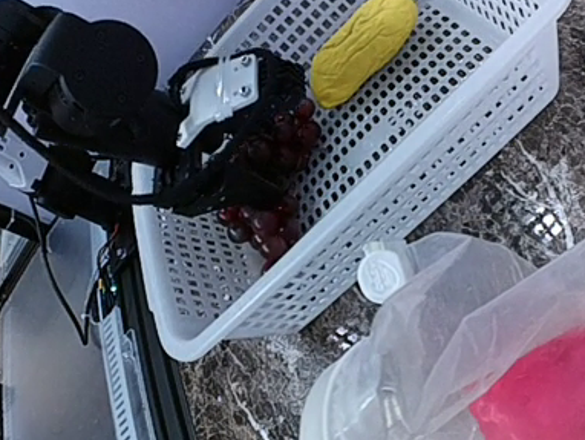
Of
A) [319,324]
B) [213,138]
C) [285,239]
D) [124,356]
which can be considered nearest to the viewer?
[213,138]

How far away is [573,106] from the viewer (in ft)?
1.019

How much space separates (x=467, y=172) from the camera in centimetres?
32.7

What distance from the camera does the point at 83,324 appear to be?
26.06 inches

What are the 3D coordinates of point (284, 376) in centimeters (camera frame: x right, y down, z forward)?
(-0.7, 12.1, 39.6)

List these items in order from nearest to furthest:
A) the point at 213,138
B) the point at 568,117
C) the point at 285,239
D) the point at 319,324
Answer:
the point at 568,117
the point at 213,138
the point at 319,324
the point at 285,239

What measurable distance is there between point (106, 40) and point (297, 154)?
0.724 feet

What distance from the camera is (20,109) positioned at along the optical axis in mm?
293

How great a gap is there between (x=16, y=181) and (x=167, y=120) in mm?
316

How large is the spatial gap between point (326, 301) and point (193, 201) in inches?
4.75

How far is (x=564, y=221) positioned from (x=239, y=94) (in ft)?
0.718

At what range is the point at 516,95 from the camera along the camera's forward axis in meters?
0.284

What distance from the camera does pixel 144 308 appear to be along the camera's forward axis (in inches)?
22.57

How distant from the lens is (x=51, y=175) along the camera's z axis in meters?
0.578

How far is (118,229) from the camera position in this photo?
682mm

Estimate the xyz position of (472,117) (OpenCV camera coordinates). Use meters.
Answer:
(0.099, -0.058, 0.276)

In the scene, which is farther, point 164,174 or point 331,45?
point 331,45

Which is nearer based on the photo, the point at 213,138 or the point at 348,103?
the point at 213,138

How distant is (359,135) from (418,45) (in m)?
0.095

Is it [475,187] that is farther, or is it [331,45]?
[331,45]

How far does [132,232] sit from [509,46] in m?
0.522

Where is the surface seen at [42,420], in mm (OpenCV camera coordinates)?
(-373, 290, 676)

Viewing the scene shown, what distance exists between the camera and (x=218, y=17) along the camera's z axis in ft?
2.450
